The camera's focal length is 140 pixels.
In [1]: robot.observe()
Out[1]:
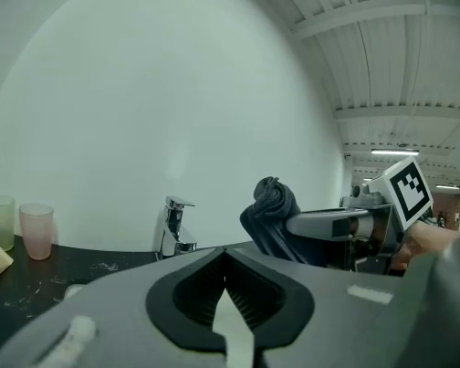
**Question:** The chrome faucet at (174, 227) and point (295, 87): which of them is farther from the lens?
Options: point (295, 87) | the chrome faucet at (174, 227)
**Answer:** point (295, 87)

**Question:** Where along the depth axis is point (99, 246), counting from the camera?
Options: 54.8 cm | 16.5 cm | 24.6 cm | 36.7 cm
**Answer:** 24.6 cm

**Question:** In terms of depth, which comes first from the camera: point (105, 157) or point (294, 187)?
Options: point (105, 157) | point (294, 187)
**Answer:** point (105, 157)

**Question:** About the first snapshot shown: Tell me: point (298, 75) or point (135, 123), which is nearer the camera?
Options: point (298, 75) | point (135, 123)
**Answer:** point (135, 123)

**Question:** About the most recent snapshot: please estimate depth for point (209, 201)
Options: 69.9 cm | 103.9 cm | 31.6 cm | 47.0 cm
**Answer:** 47.0 cm

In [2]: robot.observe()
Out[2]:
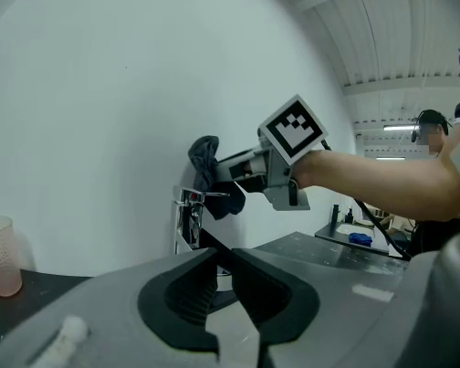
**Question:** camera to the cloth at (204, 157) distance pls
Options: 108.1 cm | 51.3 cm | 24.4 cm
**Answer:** 24.4 cm

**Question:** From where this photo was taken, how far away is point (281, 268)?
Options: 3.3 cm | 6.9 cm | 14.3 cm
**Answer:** 6.9 cm

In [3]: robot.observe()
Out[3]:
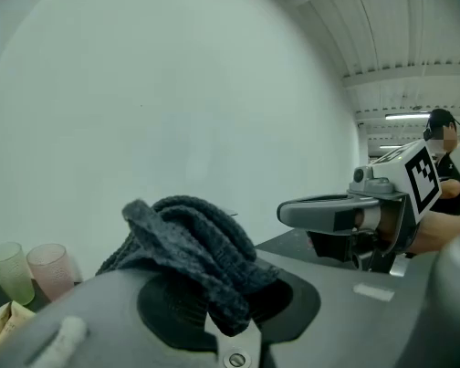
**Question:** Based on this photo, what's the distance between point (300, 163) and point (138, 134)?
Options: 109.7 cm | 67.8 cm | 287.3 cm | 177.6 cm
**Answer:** 67.8 cm

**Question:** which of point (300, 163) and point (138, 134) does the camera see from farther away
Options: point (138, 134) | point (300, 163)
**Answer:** point (300, 163)

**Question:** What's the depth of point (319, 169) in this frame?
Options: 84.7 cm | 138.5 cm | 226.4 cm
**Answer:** 84.7 cm

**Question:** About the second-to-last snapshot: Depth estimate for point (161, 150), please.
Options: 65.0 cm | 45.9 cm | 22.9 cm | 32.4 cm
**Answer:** 22.9 cm

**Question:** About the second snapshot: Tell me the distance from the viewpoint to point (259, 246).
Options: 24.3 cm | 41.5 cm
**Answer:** 41.5 cm

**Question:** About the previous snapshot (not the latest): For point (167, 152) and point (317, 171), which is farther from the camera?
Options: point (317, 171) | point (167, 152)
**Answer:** point (167, 152)

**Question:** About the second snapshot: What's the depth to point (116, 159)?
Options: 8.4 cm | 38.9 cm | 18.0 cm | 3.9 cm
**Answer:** 18.0 cm

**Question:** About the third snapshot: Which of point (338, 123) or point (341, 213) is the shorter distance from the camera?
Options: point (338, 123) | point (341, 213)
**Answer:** point (341, 213)

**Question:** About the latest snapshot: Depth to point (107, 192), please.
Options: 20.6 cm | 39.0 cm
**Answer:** 20.6 cm

